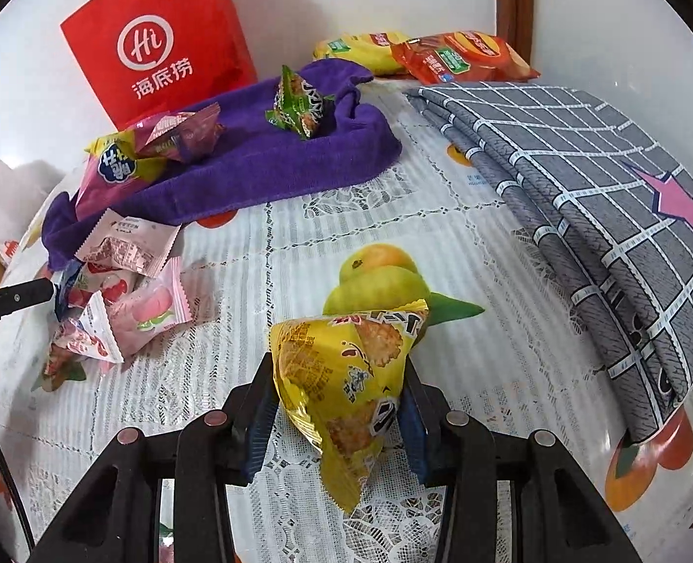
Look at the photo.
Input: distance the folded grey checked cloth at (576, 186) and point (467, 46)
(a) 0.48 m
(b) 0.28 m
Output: (b)
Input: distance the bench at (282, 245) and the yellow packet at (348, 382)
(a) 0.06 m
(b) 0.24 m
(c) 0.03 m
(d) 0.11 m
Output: (d)
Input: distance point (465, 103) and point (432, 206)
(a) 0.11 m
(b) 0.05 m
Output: (a)
